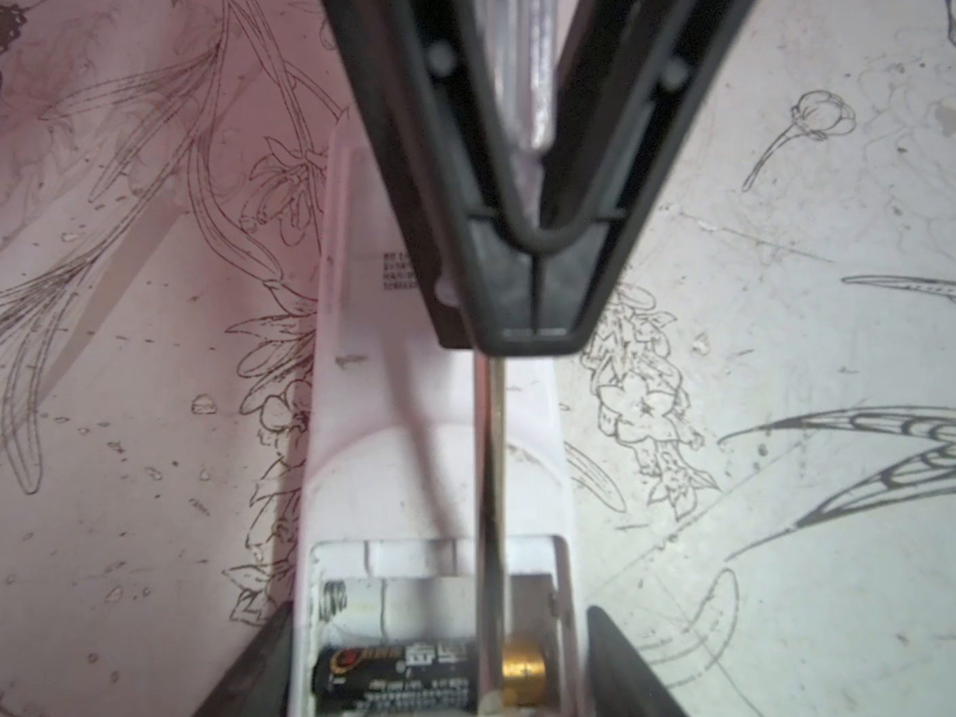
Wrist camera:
(1) Which is safer from a crop that removes the top part of the photo, the remote at x=421, y=468 or the battery at x=399, y=674?
A. the battery B. the remote
Solution: A
(2) Taking image rows numbered from the top, is the row of the remote at x=421, y=468 minus the row of the battery at x=399, y=674 negative or positive?
A. positive B. negative
Solution: B
